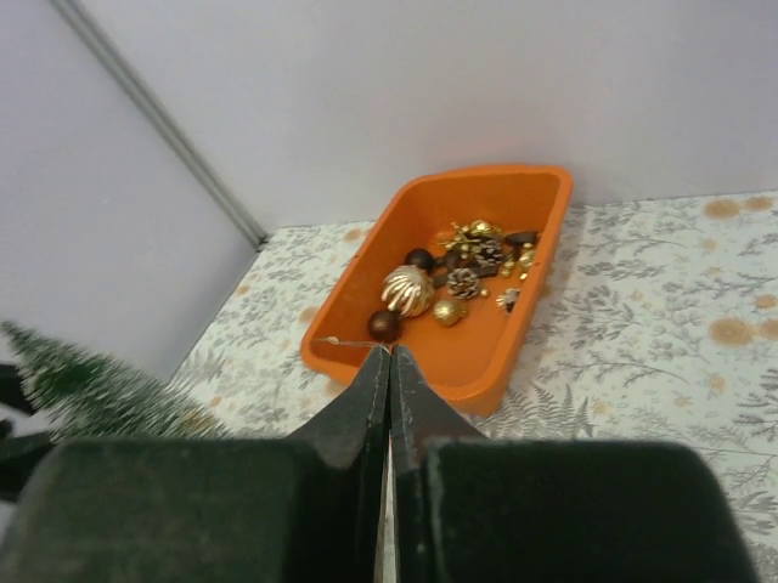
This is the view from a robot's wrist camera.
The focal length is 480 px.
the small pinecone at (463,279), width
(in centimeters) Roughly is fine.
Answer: 4 cm
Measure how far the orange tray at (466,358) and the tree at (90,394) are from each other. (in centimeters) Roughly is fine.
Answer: 43 cm
